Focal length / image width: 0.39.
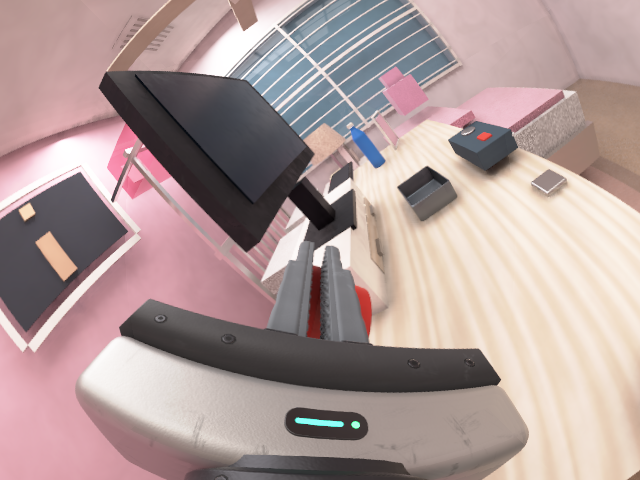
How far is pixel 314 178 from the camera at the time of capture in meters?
2.488

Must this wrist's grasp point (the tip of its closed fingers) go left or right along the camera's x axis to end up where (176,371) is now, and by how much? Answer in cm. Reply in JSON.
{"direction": "left", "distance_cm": 3.4}

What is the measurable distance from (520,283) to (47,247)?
6.083 feet

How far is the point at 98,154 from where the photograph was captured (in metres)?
1.392

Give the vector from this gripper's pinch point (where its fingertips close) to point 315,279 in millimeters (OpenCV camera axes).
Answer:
(-2, 16, -19)

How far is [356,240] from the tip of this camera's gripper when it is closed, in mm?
286

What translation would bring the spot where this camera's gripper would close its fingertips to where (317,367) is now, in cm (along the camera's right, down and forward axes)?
(0.1, 2.2, -14.4)

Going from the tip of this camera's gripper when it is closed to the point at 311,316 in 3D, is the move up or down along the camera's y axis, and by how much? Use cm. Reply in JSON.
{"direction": "down", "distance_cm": 3.9}

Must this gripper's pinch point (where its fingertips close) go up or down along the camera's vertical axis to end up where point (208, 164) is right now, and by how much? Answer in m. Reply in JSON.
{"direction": "up", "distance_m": 0.121}

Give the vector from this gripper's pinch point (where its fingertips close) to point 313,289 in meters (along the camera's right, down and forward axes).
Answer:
(-0.003, 0.022, -0.028)

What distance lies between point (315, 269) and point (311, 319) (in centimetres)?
4.7

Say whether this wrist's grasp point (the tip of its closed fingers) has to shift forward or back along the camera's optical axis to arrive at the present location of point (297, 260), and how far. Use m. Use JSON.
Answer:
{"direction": "back", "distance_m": 0.047}

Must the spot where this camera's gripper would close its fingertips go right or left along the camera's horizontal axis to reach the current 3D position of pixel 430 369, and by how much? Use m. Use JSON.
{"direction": "right", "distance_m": 0.038}

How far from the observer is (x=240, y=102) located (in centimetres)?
52.3

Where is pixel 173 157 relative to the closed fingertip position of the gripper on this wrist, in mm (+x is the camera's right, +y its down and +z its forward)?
(-188, -121, 63)

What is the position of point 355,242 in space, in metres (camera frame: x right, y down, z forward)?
(0.068, 0.005, 0.473)

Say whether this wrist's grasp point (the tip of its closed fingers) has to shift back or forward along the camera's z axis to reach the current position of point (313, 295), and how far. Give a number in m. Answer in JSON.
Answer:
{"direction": "back", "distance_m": 0.031}

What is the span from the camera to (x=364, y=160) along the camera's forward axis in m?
2.146

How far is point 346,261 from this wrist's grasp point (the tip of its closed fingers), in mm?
205
